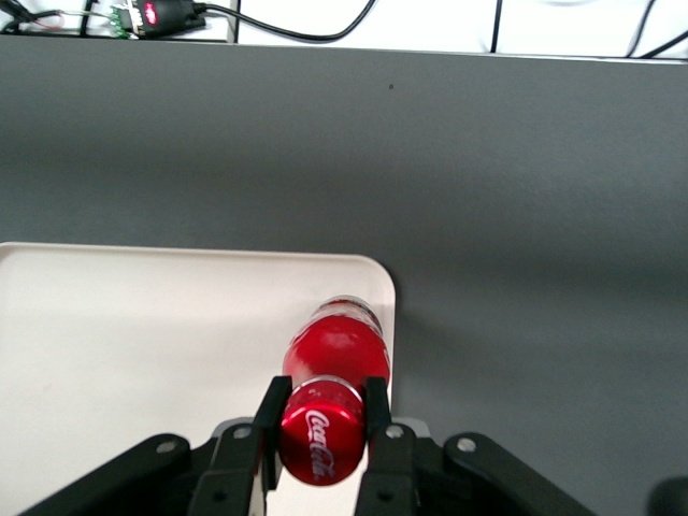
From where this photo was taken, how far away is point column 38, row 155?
379 millimeters

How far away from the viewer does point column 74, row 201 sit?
374 millimeters

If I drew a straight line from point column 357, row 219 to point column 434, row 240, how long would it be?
69 millimeters

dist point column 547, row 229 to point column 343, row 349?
267 millimeters

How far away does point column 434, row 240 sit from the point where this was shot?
357 millimeters

